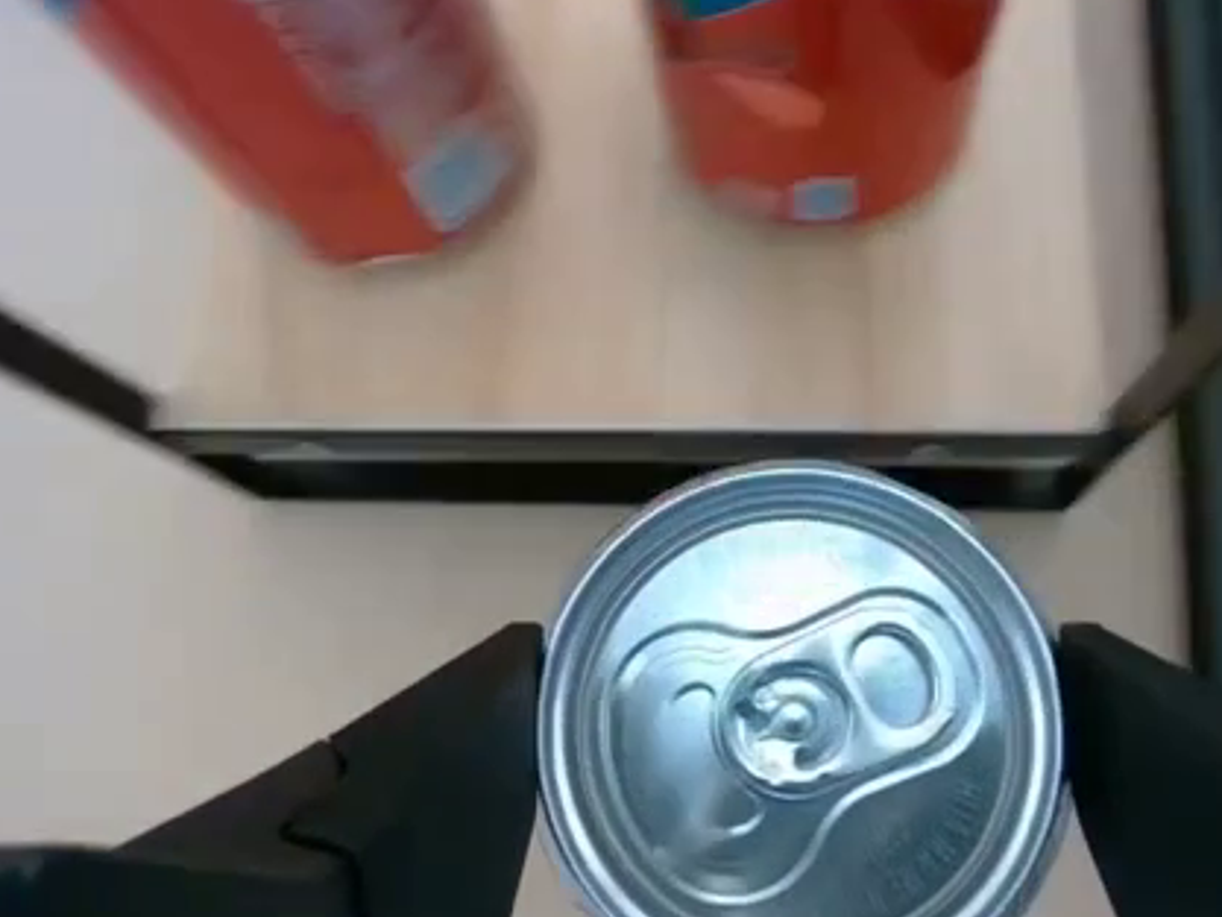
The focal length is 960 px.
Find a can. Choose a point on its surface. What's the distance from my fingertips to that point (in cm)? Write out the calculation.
Where the fingertips would meet: pixel (802, 667), depth ≈ 10.9 cm
Can: pixel (801, 754), depth ≈ 9.4 cm
Ahead = object depth - fingertip depth = 9.4 - 10.9 = -1.5 cm
Right of the fingertips ≈ -0.1 cm
Down from the fingertips ≈ 0.6 cm
Distance = √(ahead² + right² + down²) = √((-1.5)² + (-0.1)² + 0.6²) = 1.6 cm
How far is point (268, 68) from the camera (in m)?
0.16
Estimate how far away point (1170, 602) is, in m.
0.20
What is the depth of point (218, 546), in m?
0.23
